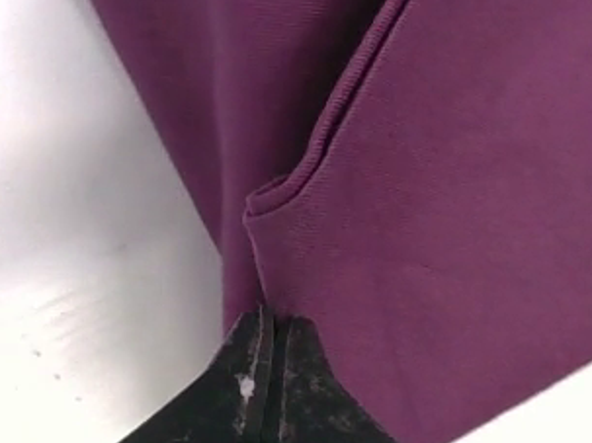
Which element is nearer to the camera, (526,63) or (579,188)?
(526,63)

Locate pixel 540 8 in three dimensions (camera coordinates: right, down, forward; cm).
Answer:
(6.5, -5.7, 20.4)

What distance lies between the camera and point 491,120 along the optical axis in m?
0.211

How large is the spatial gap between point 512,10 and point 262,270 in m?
0.097

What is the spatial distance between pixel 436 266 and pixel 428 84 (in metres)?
0.053

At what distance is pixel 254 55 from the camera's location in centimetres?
18.0

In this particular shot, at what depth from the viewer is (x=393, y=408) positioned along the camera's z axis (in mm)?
227

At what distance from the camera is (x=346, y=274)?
20.2 centimetres

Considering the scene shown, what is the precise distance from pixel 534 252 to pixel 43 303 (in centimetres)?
14.3

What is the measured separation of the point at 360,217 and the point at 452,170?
0.031 m

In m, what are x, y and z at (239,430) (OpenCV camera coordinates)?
(-0.007, 0.024, 0.088)

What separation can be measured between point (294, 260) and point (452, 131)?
0.196 feet

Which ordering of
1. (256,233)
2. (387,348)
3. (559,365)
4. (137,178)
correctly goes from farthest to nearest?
(559,365) > (387,348) > (137,178) > (256,233)

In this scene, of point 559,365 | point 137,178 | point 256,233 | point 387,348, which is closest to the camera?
point 256,233

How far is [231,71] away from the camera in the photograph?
181 mm

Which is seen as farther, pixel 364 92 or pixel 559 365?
pixel 559 365

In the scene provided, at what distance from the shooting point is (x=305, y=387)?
0.102 metres

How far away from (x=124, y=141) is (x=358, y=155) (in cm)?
6.0

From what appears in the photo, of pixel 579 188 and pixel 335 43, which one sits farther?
pixel 579 188

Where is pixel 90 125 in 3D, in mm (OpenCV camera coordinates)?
(-51, -24, 191)

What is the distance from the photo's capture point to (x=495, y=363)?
0.806 feet

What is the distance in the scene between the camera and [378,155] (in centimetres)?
20.1

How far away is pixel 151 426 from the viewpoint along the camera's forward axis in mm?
90
